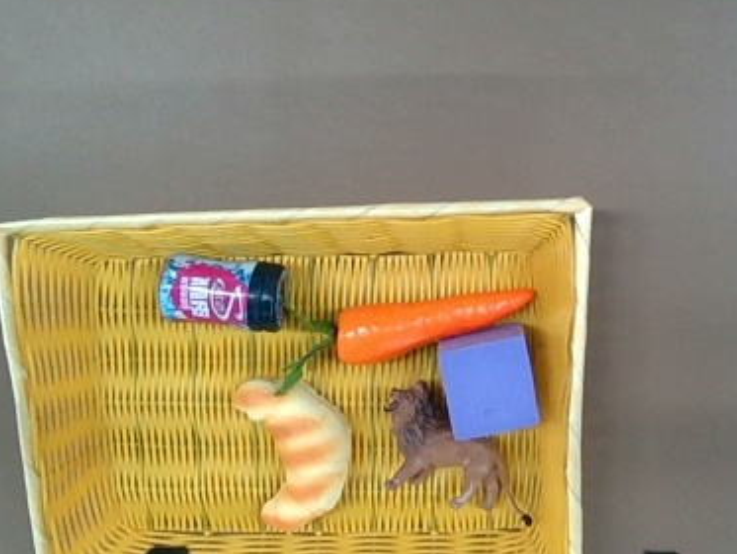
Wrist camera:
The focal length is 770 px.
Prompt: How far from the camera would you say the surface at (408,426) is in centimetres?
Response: 54.6

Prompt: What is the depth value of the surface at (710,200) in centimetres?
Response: 51.9

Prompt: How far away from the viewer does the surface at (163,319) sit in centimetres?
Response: 59.0

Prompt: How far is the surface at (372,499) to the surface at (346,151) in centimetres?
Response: 26.2

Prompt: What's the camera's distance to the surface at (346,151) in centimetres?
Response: 55.4

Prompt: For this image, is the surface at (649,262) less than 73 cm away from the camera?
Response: Yes.

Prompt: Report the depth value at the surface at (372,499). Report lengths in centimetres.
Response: 58.6

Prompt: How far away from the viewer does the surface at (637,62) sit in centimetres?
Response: 51.3

